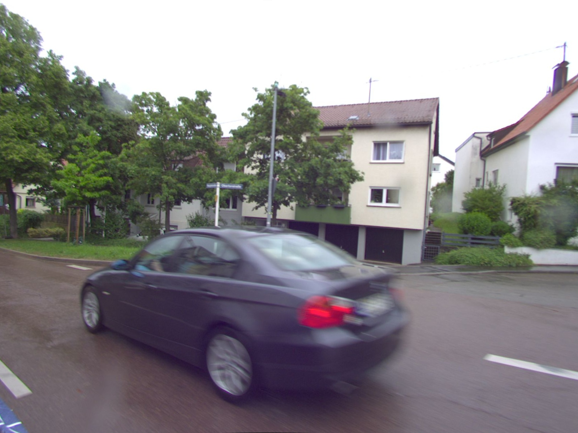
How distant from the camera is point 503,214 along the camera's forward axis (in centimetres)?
2430

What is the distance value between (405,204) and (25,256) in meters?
19.4

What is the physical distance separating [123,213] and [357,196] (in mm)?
17761

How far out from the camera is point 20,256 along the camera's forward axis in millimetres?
13663

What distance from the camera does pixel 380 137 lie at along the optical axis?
22603 mm

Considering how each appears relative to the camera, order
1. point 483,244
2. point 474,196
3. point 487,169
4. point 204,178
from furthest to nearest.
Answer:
point 487,169, point 474,196, point 483,244, point 204,178

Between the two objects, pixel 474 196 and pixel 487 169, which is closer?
pixel 474 196

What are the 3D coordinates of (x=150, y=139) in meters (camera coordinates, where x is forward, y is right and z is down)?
(18.06, -7.06, -3.82)

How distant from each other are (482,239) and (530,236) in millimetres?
2275

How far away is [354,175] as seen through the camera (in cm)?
1754

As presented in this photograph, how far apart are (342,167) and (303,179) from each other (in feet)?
5.66

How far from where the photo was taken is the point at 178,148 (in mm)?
17785

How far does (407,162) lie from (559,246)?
28.8 ft

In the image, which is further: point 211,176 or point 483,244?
point 483,244

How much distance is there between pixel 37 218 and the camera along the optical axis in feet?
104

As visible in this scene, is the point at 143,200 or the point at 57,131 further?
the point at 143,200

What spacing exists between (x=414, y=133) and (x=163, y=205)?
16.7m

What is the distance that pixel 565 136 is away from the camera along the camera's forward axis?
2090 cm

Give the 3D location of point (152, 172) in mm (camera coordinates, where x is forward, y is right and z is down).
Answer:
(17522, -6748, -2116)

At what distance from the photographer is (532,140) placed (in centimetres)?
2122

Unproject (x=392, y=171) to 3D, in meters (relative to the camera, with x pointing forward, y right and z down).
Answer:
(22.30, 6.30, -2.66)

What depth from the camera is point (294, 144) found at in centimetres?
1847

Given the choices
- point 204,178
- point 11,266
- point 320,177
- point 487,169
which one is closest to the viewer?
point 11,266
